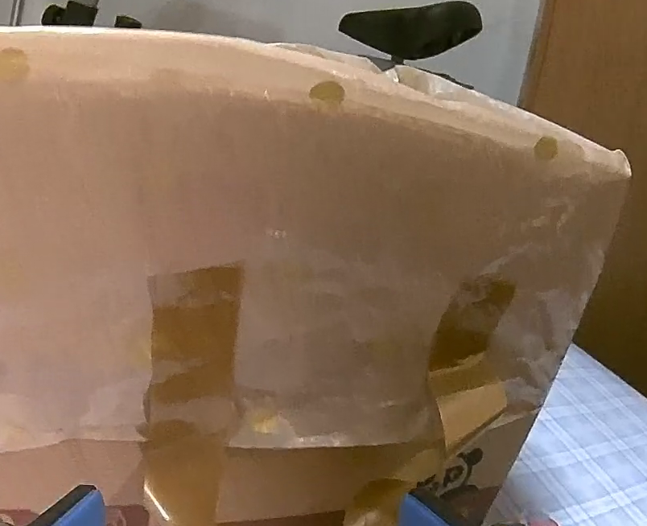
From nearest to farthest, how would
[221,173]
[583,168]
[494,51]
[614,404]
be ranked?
[221,173] → [583,168] → [614,404] → [494,51]

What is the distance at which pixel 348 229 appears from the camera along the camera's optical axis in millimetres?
183

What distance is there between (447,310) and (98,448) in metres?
0.130

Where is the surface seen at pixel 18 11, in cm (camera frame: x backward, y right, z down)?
(-131.0, -74.7, -67.7)

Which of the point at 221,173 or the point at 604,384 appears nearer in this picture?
the point at 221,173

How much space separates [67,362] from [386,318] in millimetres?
105

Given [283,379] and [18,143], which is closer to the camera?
[18,143]

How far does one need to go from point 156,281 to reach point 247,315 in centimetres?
3.1

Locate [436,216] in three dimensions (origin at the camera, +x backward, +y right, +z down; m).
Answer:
(-0.192, 0.036, -0.015)

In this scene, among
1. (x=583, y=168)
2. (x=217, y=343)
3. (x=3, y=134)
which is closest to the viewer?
(x=3, y=134)

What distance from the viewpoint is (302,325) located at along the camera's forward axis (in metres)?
0.191

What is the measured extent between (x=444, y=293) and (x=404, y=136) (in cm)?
6.1

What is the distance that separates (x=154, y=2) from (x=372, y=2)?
49.8cm

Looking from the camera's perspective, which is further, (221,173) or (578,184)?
(578,184)

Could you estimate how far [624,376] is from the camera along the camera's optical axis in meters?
0.727

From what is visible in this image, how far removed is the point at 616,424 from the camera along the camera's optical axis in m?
0.451

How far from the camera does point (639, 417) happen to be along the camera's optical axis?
0.470 metres

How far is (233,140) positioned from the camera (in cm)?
15.7

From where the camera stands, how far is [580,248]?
8.95 inches

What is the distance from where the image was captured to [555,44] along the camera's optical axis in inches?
24.90

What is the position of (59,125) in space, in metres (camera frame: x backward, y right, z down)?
(-0.138, -0.064, -0.036)

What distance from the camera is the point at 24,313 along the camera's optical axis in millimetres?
154

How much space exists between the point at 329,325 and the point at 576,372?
0.417 m
